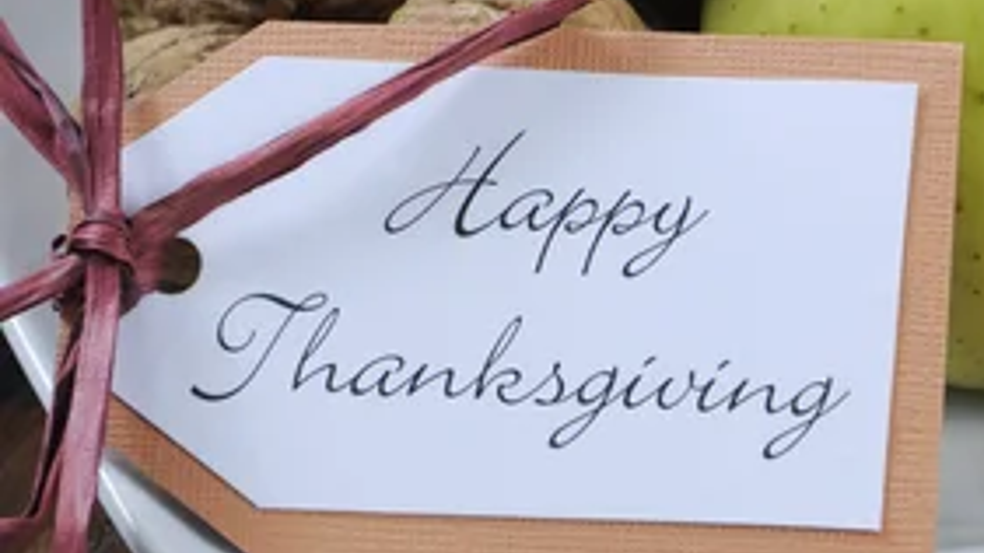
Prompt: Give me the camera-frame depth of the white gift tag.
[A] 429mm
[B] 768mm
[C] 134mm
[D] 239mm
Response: [A]

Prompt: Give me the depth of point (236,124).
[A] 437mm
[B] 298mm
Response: [A]

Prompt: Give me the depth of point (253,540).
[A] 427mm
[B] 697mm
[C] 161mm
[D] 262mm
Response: [A]

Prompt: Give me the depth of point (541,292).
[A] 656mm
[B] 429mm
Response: [B]

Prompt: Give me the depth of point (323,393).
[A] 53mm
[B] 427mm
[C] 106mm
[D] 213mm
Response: [B]

